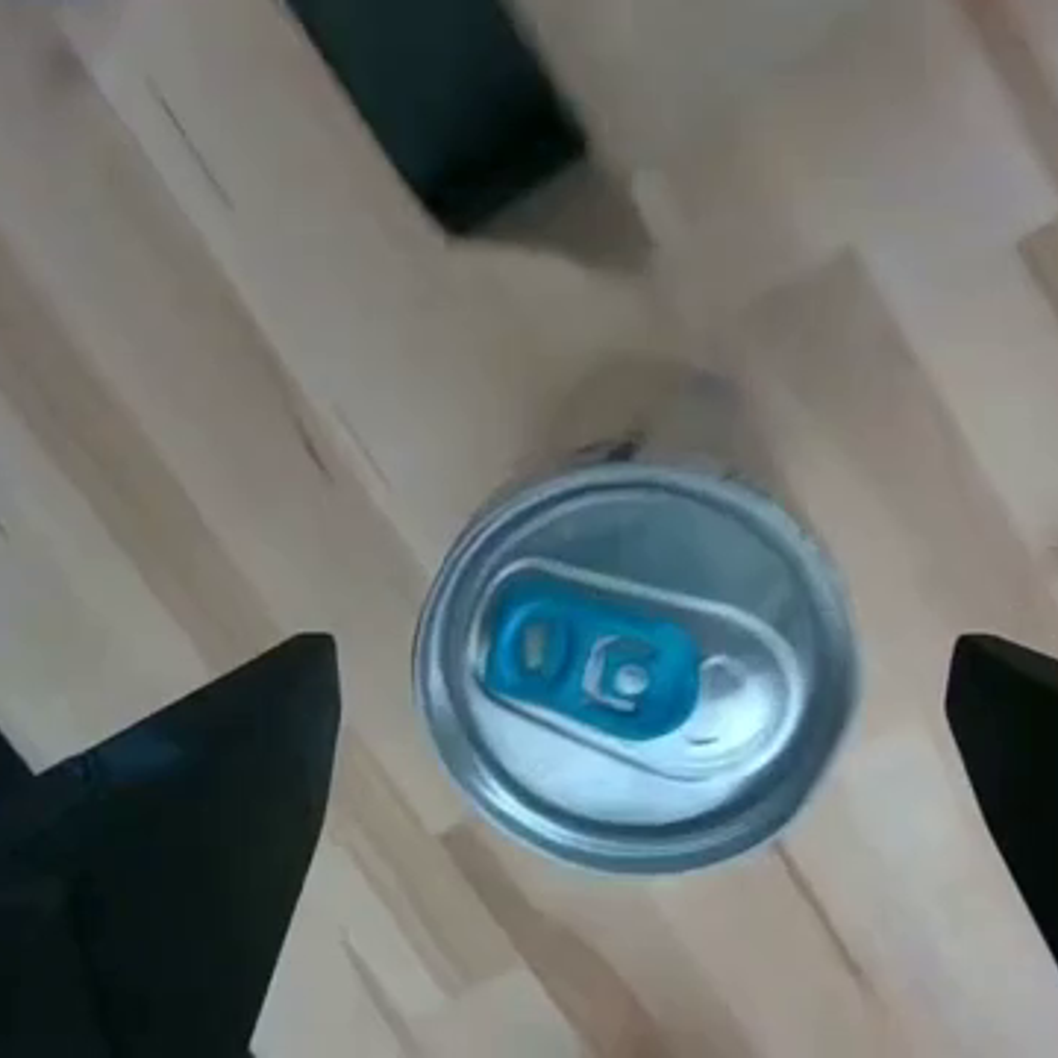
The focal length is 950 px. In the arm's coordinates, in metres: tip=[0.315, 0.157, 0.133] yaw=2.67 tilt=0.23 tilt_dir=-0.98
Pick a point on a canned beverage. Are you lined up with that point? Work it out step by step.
Canned beverage: pixel (633, 636)
Going straight down, the gripper lands at: (674, 664)
Error right in the picture ≈ -0.005 m
Error up in the picture ≈ 0.004 m
Picture right, in the arm's axes = (cos(yaw), sin(yaw)) = (cos(2.67), sin(2.67)) = (-0.891, 0.454)
Picture up, in the arm's axes = (-sin(yaw), cos(yaw)) = (-0.454, -0.891)
Move = error right × picture right + error up × picture up = -0.005 × (-0.891, 0.454) + 0.004 × (-0.454, -0.891) = (0.003, -0.006) m
New position = tip + move = (0.315, 0.157) + (0.003, -0.006) = (0.318, 0.151) m
Distance to move = √(0.003² + (-0.006)²) = 0.007 m
Lined up (within 0.02 m)? 0.007 < 0.02, so yes
